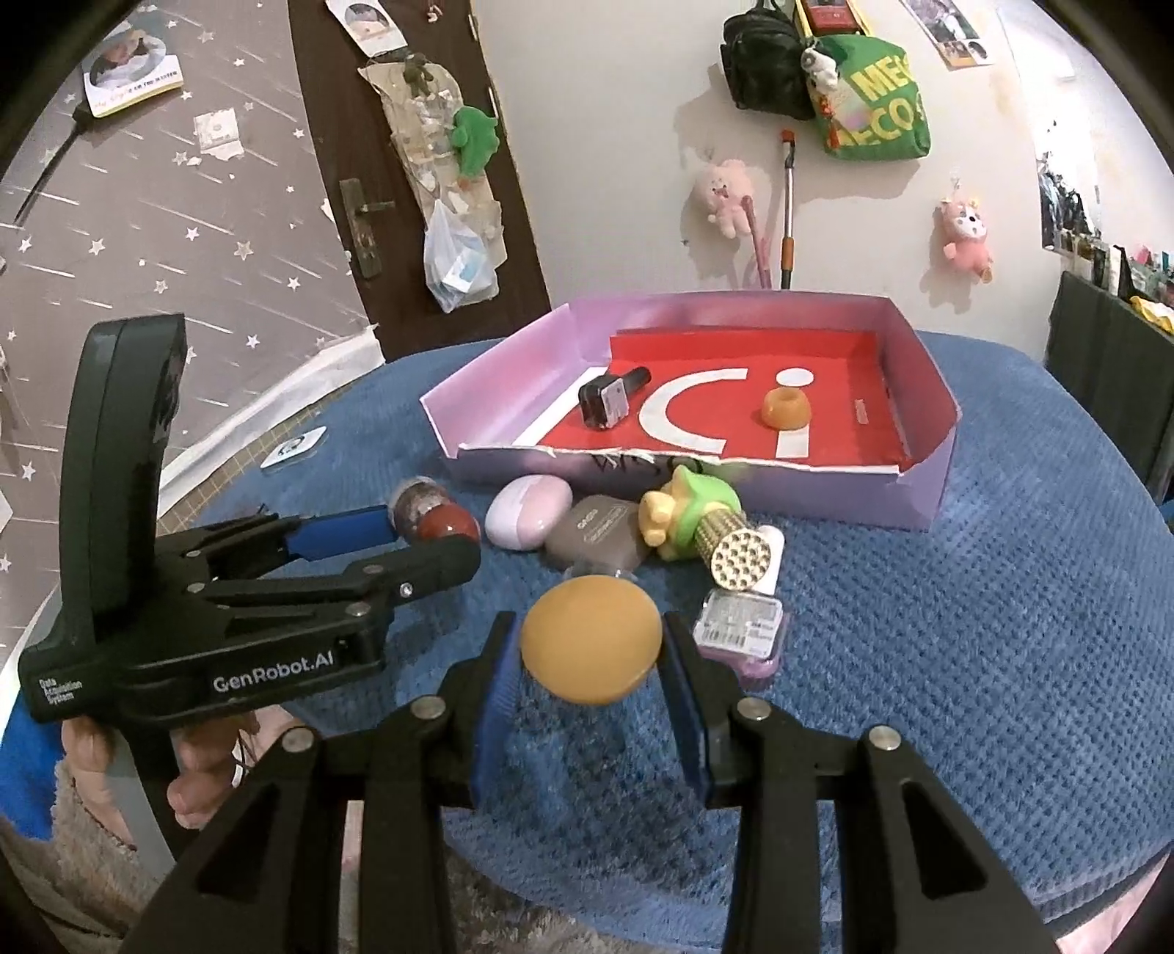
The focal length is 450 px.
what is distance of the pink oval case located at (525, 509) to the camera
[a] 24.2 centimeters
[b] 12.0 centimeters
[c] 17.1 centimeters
a
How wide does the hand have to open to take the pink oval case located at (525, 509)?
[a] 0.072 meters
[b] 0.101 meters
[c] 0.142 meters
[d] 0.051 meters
d
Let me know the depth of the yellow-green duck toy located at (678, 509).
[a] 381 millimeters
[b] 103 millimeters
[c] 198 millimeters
c
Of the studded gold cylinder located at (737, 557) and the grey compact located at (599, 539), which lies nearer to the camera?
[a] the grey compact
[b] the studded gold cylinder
b
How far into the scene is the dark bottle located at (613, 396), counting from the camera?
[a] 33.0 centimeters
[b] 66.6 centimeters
a
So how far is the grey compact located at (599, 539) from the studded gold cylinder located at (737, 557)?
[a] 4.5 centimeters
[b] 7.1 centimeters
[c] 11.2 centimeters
b
